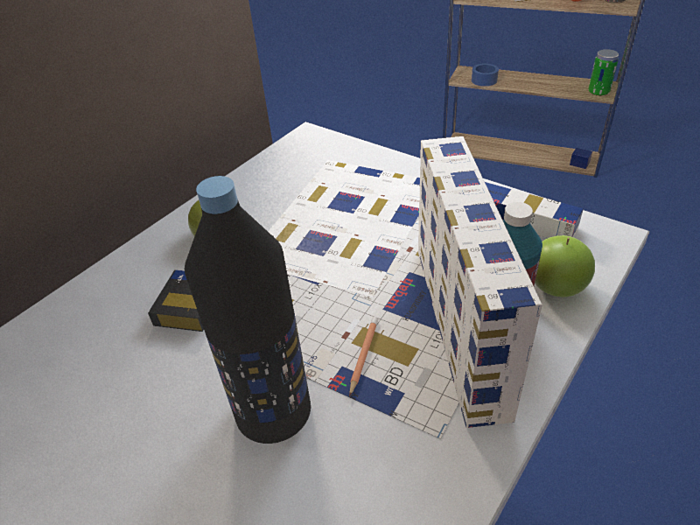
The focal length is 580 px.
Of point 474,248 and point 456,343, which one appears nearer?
point 474,248

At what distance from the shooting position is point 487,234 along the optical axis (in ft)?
1.92

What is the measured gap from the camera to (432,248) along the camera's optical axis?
0.73m

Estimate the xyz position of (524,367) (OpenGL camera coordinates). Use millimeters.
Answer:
(172, -103, -569)

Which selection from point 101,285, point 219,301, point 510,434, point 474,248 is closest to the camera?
point 219,301

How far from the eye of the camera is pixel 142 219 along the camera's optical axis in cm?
107.5

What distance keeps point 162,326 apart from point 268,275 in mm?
345

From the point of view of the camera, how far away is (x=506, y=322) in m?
0.52

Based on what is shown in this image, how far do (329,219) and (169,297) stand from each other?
0.928ft

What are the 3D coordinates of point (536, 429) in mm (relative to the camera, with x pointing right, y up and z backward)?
(204, -182, -629)

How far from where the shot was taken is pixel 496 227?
0.59 meters

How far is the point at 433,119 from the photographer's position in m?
2.71

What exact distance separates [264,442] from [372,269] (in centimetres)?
30.0

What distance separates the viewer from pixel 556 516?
1315 millimetres

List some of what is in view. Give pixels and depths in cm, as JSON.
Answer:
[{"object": "box", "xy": [474, 284], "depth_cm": 53.3}, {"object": "bottle", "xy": [248, 316], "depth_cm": 50.1}, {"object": "pen", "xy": [363, 353], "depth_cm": 70.8}]

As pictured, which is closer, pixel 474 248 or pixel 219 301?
pixel 219 301

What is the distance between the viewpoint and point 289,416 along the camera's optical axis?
2.022 feet

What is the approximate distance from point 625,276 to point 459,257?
35.0 centimetres
